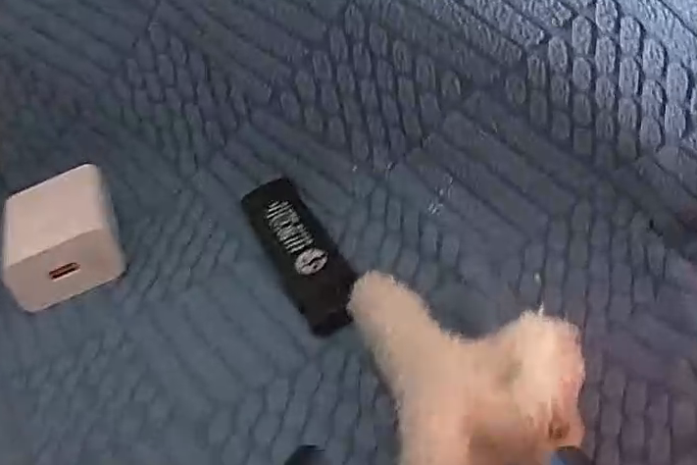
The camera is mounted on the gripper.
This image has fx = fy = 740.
range to the white charger cube = 243mm
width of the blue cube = not in the image
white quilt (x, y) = not visible
black stick pixel = x=296, y=256
